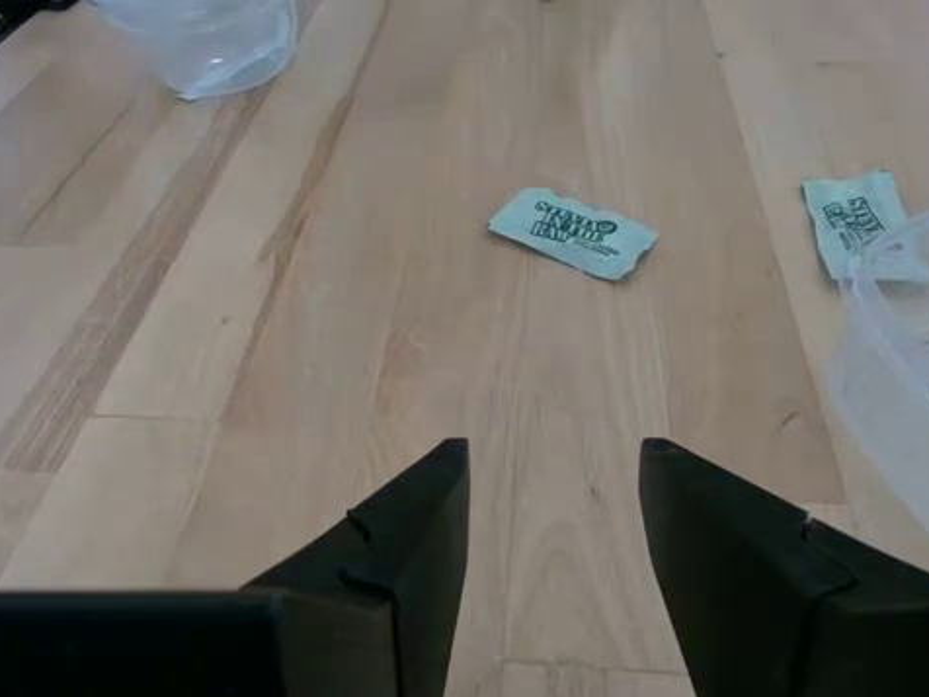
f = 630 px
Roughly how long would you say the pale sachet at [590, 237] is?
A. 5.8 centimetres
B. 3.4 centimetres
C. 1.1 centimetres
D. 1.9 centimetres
A.
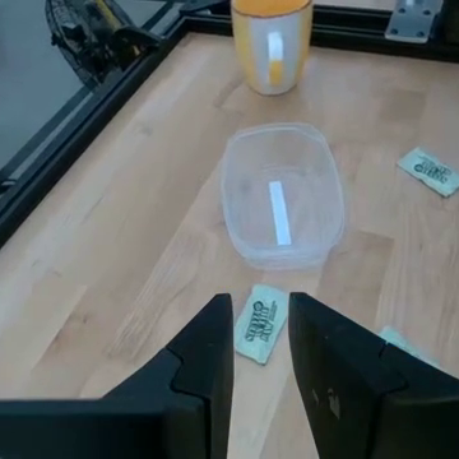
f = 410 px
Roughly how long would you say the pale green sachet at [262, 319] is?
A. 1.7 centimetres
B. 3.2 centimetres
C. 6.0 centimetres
C.
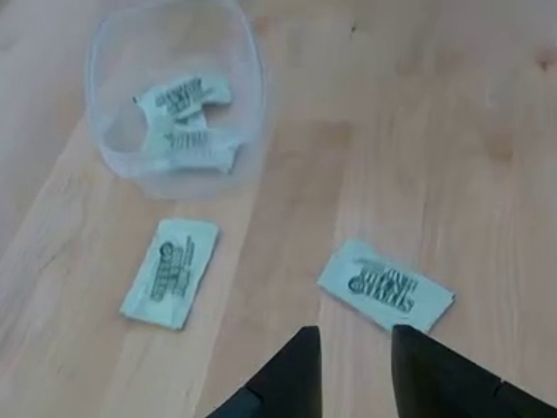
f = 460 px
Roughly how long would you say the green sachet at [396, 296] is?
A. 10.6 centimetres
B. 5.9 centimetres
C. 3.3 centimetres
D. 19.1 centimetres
B.
